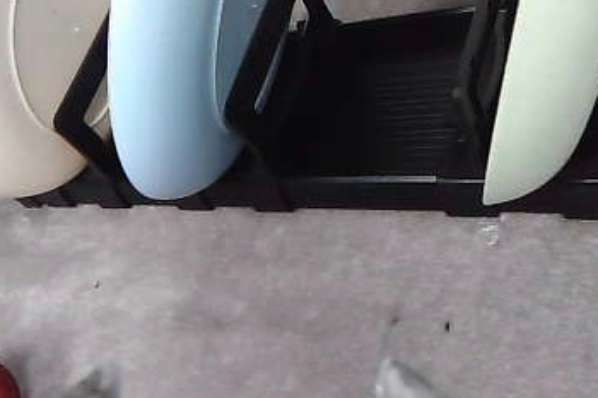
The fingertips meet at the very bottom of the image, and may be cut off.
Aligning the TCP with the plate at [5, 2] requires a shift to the left.
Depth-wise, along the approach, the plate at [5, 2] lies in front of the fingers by 0.28 meters.
